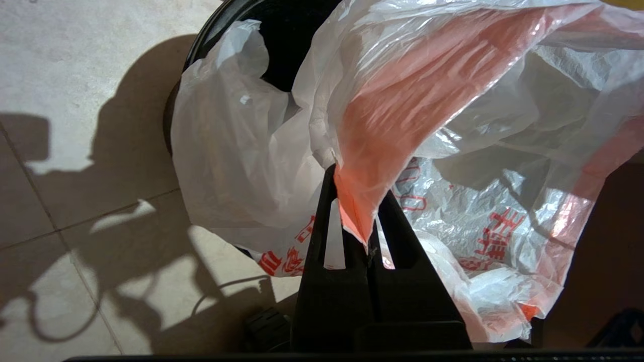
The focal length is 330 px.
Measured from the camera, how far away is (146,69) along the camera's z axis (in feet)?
1.49

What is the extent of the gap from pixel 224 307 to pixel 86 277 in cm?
21.1

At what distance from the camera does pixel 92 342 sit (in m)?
0.46

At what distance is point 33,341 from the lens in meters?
0.42

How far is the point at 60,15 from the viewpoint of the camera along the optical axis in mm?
391

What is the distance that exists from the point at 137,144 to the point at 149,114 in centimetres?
4.6

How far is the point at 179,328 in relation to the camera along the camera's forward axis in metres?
0.53

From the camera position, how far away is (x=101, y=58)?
0.43 meters

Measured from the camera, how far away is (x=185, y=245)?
0.51 meters

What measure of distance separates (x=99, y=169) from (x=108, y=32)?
0.18m

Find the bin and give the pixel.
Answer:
[282, 40]

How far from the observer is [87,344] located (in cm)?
45.6

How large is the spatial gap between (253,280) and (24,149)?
372 mm

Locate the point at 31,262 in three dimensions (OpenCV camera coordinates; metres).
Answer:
(-0.363, 0.097, 0.408)

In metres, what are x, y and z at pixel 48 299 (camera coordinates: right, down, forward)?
(-0.355, 0.149, 0.423)
